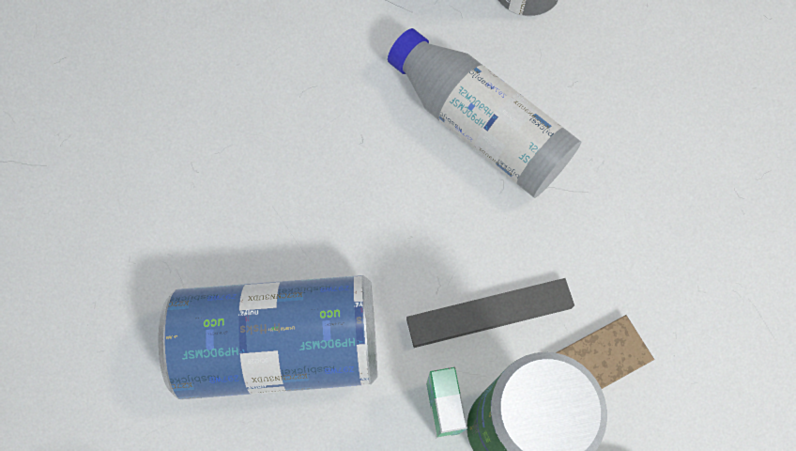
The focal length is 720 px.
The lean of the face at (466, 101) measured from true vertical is 59°.
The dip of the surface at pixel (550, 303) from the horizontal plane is 0°.
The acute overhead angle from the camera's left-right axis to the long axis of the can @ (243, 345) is 4°.
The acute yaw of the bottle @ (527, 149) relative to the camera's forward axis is 47°.
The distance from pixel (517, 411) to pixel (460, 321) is 141 mm.
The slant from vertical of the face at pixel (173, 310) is 66°.
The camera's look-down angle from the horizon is 71°.
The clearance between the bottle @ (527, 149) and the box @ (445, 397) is 131 mm.
